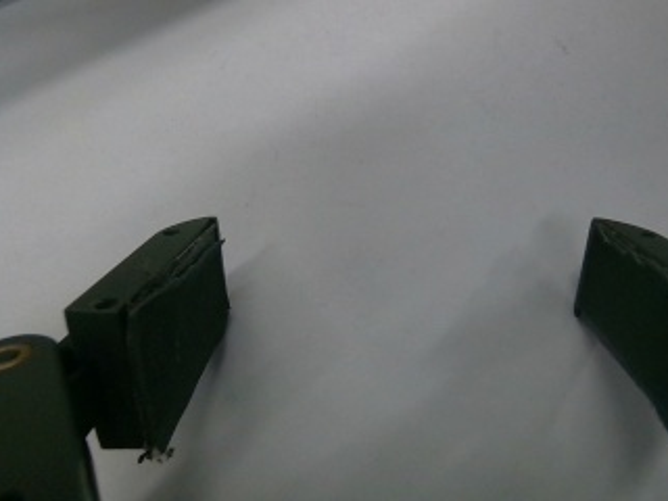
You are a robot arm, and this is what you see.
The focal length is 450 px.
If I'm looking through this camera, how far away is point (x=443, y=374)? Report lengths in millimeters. 96 millimeters
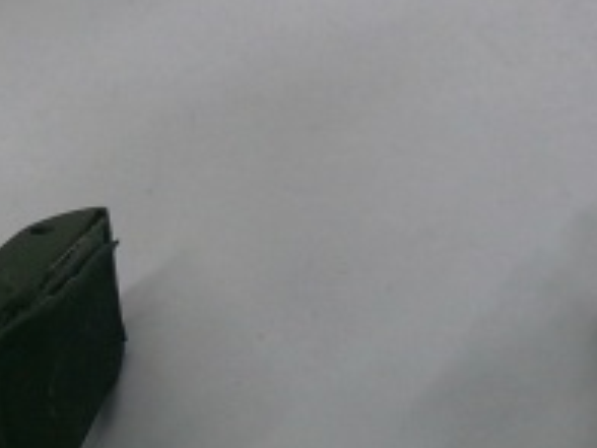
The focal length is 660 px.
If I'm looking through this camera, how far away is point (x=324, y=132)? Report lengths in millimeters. 122 millimeters
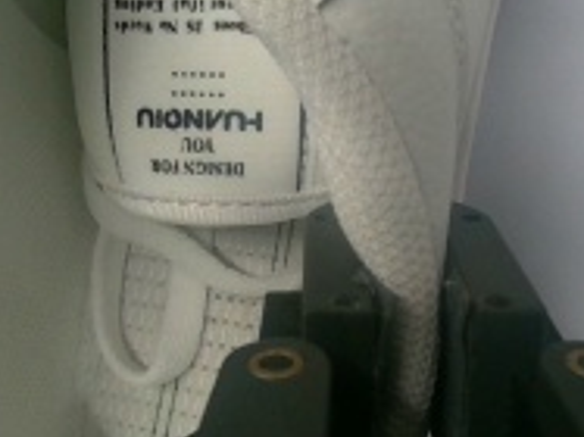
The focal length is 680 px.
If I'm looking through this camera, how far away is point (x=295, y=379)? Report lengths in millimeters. 69 millimeters
